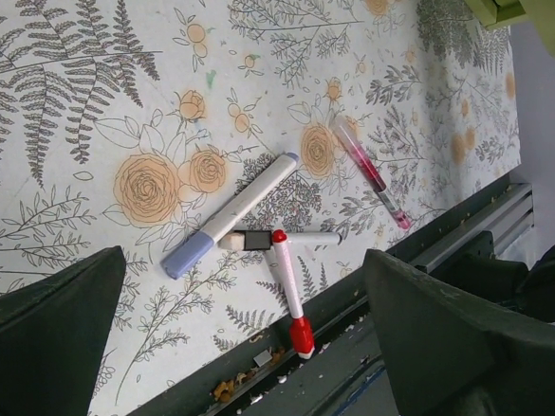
What is the depth value of the red-capped pen at [288, 292]? (in cm) Leave out the unit.
Answer: 28.6
Find the depth of the lavender-capped marker at [233, 214]. (in cm) Leave out the unit.
Answer: 24.8
between the point at [212, 81] and the short white pen at [318, 239] which is further from camera
Answer: short white pen at [318, 239]
Relative to the camera, is the point at [181, 175] nearer than the point at [460, 384]? Answer yes or no.
Answer: no
Could you estimate how far the point at [70, 54] is from the camera? (in cm) Leave out the unit.
Answer: 18.9
how far between the short white pen at [318, 239] and the point at [181, 175]
(in cm) Leave out the unit.
Answer: 12.2
